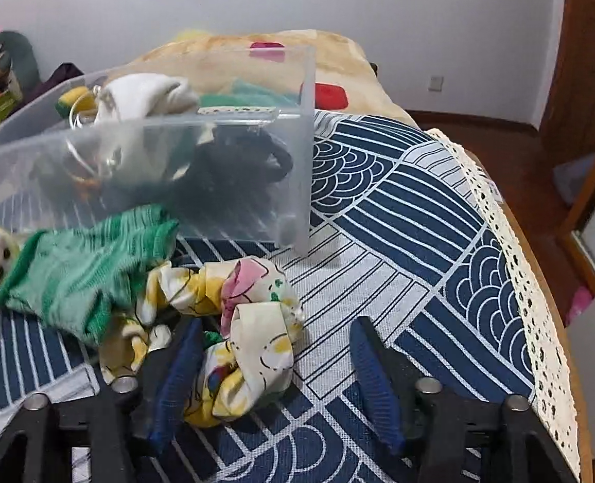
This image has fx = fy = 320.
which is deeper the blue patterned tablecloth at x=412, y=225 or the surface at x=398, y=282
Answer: the blue patterned tablecloth at x=412, y=225
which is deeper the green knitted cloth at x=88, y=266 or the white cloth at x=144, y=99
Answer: the white cloth
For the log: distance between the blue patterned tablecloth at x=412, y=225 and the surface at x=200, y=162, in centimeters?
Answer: 11.9 cm
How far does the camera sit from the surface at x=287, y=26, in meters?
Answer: 1.262 m
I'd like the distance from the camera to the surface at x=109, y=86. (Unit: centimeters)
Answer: 16.7 cm
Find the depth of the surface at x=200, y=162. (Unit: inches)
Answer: 5.1 in
